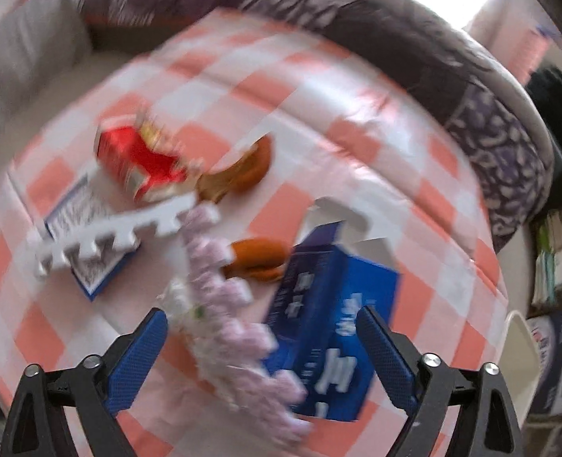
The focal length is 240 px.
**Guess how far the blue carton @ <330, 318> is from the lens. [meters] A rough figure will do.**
roughly 0.13 meters

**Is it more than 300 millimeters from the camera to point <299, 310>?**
no

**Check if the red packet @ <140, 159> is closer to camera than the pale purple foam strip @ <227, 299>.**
no

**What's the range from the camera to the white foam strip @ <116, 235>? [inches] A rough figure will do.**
roughly 5 inches

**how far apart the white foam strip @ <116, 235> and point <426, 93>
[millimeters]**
roughly 471 millimeters

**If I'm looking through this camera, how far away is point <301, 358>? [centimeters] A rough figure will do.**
roughly 12 centimeters

